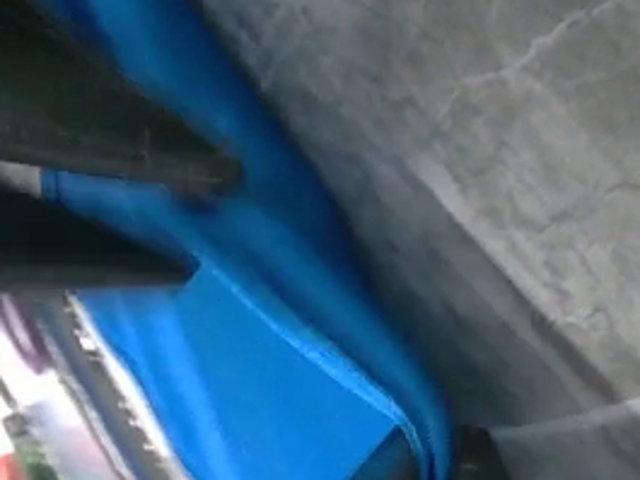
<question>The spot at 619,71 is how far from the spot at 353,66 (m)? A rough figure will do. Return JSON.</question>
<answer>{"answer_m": 0.06}</answer>
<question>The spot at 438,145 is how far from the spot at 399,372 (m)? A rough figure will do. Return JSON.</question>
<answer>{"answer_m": 0.04}</answer>
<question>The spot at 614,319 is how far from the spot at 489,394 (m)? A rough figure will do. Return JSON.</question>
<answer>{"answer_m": 0.04}</answer>
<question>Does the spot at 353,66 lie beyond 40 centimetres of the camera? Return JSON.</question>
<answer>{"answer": false}</answer>
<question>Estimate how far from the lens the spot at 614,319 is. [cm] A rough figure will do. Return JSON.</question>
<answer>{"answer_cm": 12}</answer>
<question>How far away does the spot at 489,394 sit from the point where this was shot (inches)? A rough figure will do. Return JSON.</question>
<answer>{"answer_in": 6}</answer>
